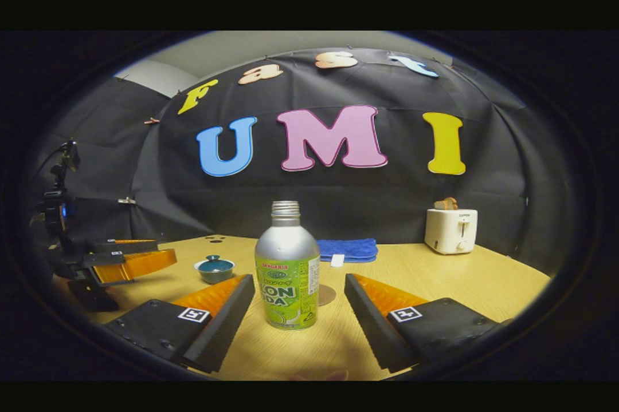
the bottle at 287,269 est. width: 7.3 centimeters.
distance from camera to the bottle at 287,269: 17.9 centimeters.
